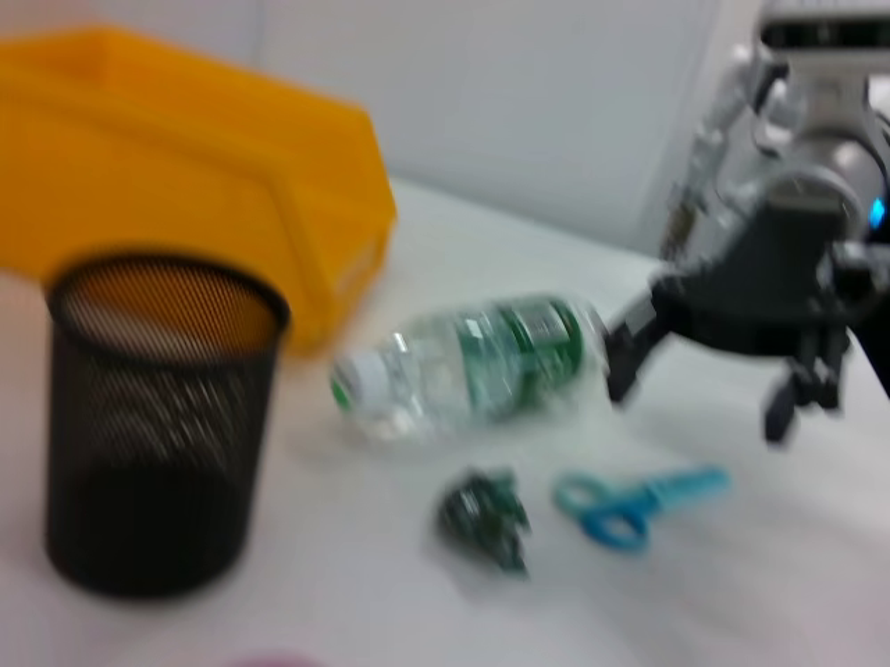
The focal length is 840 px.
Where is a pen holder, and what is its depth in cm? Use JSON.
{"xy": [155, 418], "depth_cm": 27.8}
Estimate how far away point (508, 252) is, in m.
0.717
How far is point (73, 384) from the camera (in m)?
0.277
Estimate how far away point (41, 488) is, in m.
0.349
